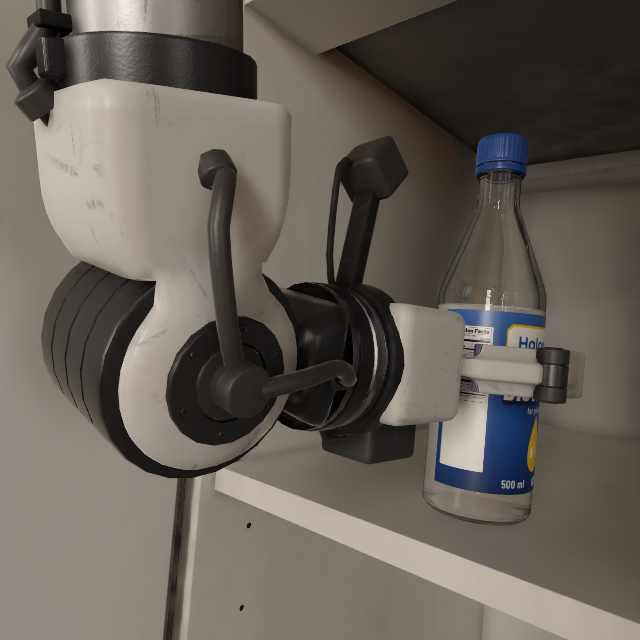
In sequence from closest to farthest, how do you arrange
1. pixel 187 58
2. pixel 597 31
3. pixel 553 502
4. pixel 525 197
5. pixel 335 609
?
pixel 187 58 → pixel 553 502 → pixel 597 31 → pixel 335 609 → pixel 525 197

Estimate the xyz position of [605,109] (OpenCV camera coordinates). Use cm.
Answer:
(29.2, -21.6, 52.9)

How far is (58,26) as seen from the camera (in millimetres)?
136

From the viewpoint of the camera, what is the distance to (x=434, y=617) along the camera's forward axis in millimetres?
652

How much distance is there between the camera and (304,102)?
0.430 m

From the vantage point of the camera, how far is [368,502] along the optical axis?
12.69 inches

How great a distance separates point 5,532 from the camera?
0.897ft

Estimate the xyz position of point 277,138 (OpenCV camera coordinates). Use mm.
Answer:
(-12, -53, 151)

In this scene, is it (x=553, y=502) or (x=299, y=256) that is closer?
(x=553, y=502)

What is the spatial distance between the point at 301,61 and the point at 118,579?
40.4cm

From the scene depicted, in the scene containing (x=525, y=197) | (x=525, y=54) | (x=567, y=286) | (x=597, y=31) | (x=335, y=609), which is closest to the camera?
(x=597, y=31)

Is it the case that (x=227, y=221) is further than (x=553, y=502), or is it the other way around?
(x=553, y=502)

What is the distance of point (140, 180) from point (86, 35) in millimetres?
39

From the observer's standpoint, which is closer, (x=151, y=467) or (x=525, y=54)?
(x=151, y=467)

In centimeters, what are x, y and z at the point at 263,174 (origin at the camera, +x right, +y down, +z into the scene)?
(-1.6, -4.2, 15.1)

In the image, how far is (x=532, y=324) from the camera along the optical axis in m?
0.302

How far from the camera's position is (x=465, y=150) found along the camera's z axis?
653 mm

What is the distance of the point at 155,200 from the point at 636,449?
64.2cm

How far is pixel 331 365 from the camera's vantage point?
0.168m

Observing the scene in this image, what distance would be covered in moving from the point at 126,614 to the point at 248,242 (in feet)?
0.960

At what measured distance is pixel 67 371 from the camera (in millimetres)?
155

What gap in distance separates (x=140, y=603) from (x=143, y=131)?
1.051 ft

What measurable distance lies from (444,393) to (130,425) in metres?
0.142
